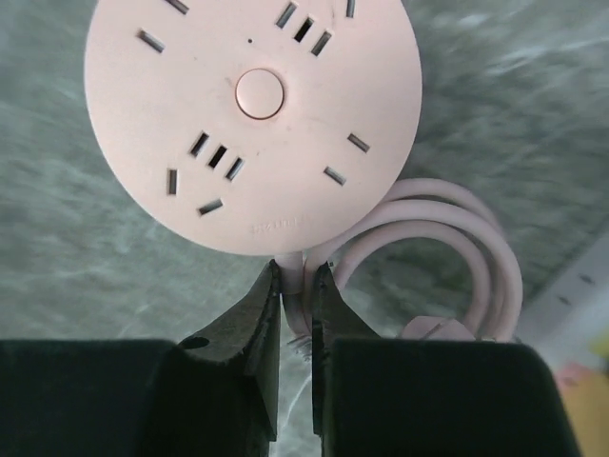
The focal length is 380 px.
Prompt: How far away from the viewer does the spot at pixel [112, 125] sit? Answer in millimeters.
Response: Maybe 111 millimeters.

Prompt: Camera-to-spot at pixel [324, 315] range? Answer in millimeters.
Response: Maybe 92 millimeters.

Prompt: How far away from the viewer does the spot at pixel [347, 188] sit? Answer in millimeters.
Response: Estimated at 123 millimeters.

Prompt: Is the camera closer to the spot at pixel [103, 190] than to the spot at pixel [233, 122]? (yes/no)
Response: no

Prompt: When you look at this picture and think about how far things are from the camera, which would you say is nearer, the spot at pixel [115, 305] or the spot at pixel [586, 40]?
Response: That's the spot at pixel [586, 40].

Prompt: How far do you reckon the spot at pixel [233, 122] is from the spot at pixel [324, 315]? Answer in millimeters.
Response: About 65 millimeters.

